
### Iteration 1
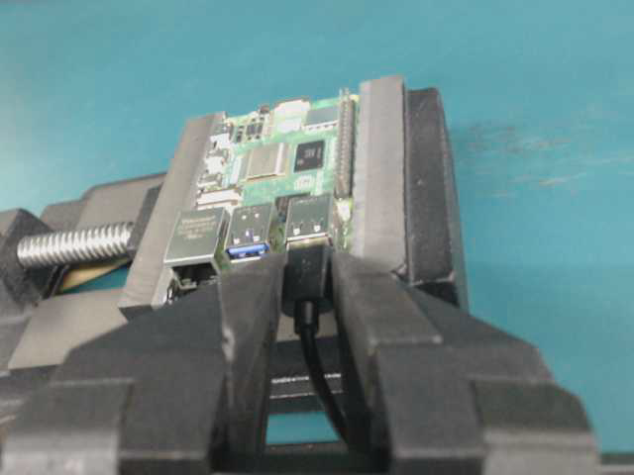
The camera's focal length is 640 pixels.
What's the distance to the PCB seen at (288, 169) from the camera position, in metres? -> 0.227 m
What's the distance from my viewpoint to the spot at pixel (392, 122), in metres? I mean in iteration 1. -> 0.229 m

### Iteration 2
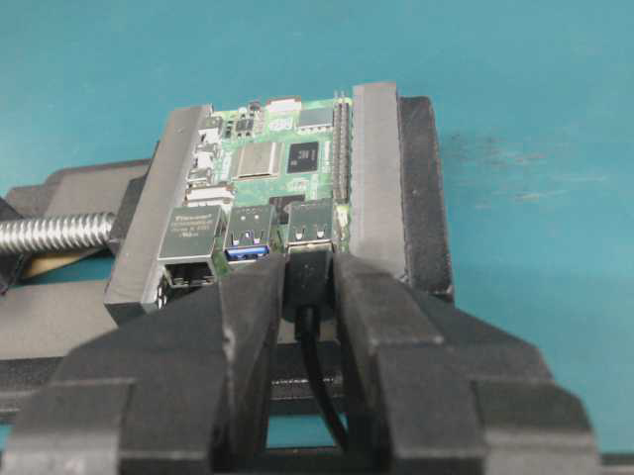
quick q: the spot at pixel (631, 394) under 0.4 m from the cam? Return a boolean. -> true
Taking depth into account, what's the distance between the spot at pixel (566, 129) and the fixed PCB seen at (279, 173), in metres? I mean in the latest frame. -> 0.152 m
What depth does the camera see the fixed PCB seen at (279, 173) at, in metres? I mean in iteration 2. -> 0.222 m
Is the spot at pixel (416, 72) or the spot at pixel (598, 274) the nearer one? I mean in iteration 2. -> the spot at pixel (598, 274)
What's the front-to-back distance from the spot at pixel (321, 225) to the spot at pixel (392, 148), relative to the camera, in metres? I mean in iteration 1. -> 0.037 m
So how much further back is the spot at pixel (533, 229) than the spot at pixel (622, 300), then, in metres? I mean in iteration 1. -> 0.033 m
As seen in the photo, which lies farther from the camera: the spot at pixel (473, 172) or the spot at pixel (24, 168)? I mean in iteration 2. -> the spot at pixel (24, 168)
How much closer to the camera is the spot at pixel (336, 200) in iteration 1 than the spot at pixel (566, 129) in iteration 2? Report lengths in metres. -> 0.091 m
